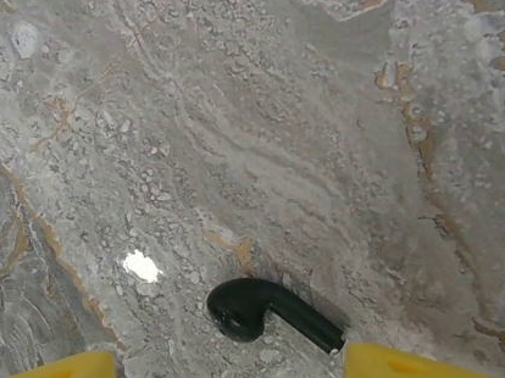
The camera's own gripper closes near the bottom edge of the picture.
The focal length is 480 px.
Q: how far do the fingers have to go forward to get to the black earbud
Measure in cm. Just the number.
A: 2.0
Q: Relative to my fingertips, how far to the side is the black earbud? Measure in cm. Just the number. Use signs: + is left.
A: -0.3
